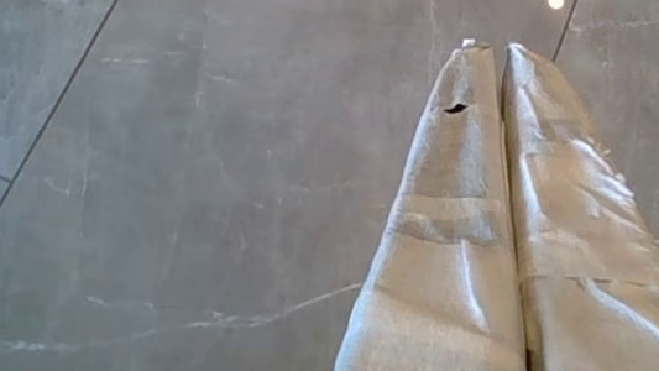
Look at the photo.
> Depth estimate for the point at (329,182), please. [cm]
72.9cm
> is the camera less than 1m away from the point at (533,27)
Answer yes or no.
yes
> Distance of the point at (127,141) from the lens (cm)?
76.4cm
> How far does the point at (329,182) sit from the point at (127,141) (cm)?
19.1cm
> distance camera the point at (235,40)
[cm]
77.8cm
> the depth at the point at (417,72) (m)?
0.743m
